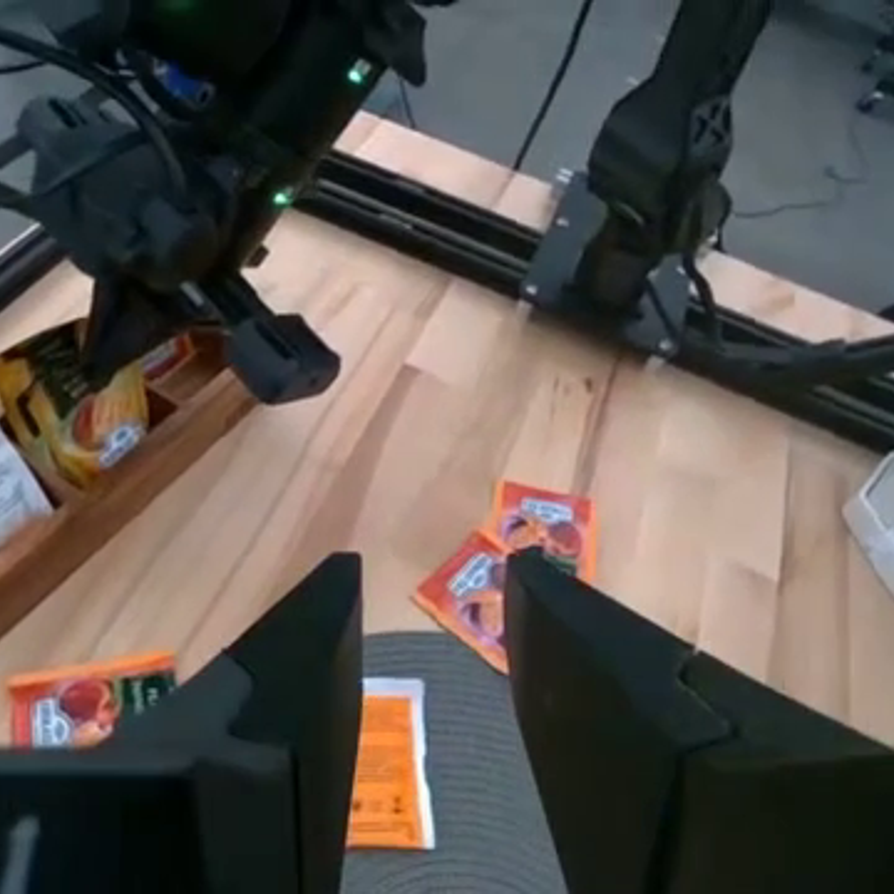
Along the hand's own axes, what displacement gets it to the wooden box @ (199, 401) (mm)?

Left: 103 mm, down: 70 mm and forward: 334 mm

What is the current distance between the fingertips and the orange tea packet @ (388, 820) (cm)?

29.2 cm

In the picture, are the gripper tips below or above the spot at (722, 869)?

Above

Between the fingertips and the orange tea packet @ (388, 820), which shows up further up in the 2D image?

The fingertips

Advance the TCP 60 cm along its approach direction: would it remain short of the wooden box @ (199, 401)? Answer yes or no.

No

